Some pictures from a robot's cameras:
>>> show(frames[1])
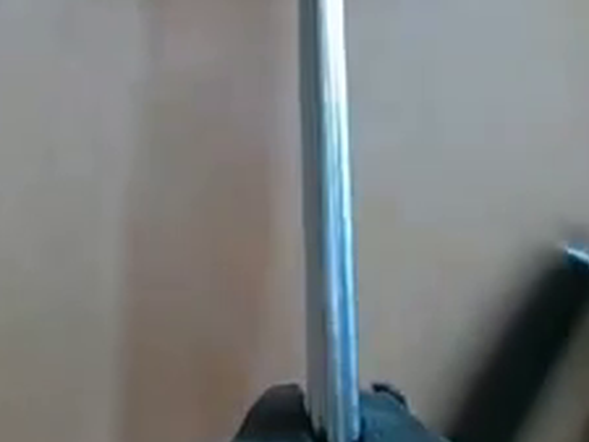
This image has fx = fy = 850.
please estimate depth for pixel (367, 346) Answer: About 18.4 centimeters.
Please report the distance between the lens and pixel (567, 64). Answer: That's 20.6 centimeters.
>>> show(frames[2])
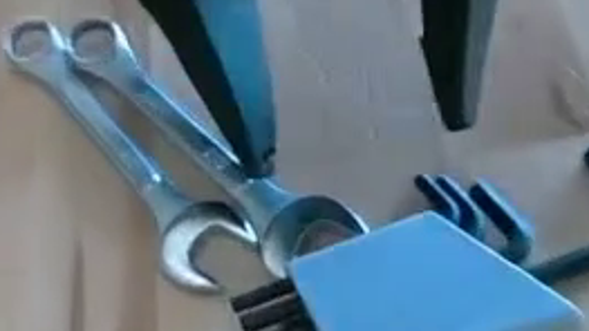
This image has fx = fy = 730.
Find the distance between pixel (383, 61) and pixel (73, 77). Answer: About 11.1 centimeters, straight-line.
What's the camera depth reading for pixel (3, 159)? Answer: Pixel (3, 159) sits about 25.0 centimeters away.
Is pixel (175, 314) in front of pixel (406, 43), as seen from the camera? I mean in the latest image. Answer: Yes
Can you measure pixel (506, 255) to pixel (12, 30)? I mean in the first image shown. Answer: I'd say 11.9 centimeters.
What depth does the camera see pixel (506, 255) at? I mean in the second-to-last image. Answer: It's about 19.5 centimeters away.
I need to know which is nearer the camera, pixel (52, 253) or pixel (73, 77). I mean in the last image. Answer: Going with pixel (52, 253).
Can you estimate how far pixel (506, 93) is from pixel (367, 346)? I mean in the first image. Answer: Approximately 6.8 centimeters.
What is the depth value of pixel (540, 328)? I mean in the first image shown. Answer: Looks like 19.4 centimeters.
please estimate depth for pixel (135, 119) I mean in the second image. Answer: Roughly 25.1 centimeters.
